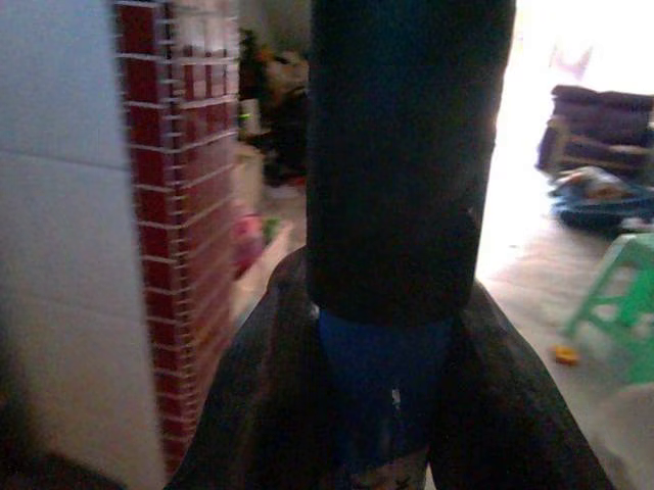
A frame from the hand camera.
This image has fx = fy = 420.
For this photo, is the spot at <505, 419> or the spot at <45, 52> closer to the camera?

The spot at <505, 419>

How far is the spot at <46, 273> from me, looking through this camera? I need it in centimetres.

62.0 centimeters

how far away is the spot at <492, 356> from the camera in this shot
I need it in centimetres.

6.0 centimeters

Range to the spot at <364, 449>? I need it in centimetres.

6.6 centimeters

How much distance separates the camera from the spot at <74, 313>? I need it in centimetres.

63.9 centimeters

